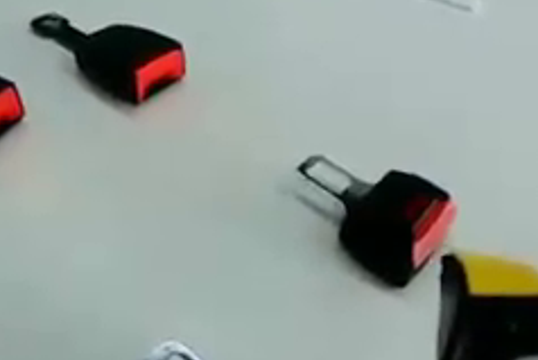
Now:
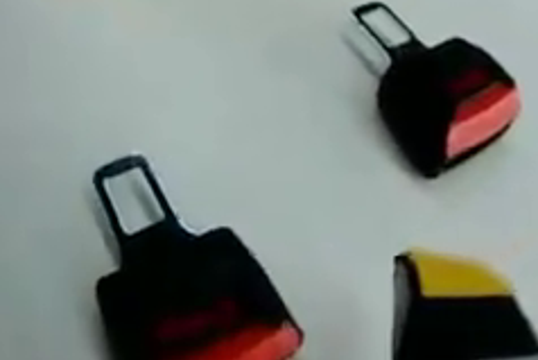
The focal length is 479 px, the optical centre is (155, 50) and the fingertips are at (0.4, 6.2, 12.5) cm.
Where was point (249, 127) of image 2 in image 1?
[244, 291]
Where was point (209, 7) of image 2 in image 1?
[164, 188]
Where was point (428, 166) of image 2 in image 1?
[399, 279]
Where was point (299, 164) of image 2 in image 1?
[296, 309]
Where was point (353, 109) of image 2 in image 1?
[322, 252]
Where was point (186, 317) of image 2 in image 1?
out of view
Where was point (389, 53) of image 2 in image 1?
[340, 198]
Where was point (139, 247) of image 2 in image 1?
out of view
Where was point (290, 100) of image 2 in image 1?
[268, 259]
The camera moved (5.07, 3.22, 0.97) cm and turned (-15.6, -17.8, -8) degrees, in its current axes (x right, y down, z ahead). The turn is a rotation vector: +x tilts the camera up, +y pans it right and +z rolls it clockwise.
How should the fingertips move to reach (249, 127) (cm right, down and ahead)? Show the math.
In image 1: (244, 291)
Lens distortion: large, but it has little effect on this depth
With the camera's turn undone = (244, 291) rotated by (15.6, 17.8, 8) degrees = (368, 179)
Shift in x = 368 − 249 = 119 px
Pixels from centre = 368 − 155 = 213 px
Depth = (focal length × move right − pixels from centre × move ahead) ÷ shift = (479 × 5.07 − 213 × 0.97) ÷ 119 = (2428.53 − 206.61) ÷ 119 = 2221.92 ÷ 119 = 18.7 cm
Right of the camera ≈ 3.8 cm
Down from the camera ≈ 3.1 cm
From the fingertips = (right, down, depth) − fingertips = (3.8, 3.1, 18.7) − (0.4, 6.2, 12.5) = (3.4, -3.1, 6.2) cm
If I closed now, would that point be between the fingertips? no
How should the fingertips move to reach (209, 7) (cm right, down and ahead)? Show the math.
In image 1: (164, 188)
Lens distortion: small
With the camera's turn undone = (164, 188) rotated by (15.6, 17.8, 8) degrees = (305, 67)
Shift in x = 305 − 209 = 96 px
Pixels from centre = 305 − 155 = 150 px
Depth = (focal length × move right − pixels from centre × move ahead) ÷ shift = (479 × 5.07 − 150 × 0.97) ÷ 96 = (2428.53 − 145.5) ÷ 96 = 2283.03 ÷ 96 = 23.8 cm
Right of the camera = (x − centre x) × depth ÷ focal length = (209 − 155) × 23.8 ÷ 479 = 2.7 cm
Down from the camera = (y − centre y) × depth ÷ focal length = (7 − 50) × 23.8 ÷ 479 = -2.1 cm
From the fingertips = (right, down, depth) − fingertips = (2.7, -2.1, 23.8) − (0.4, 6.2, 12.5) = (2.3, -8.3, 11.3) cm
If I closed now, would that point be between the fingertips? no
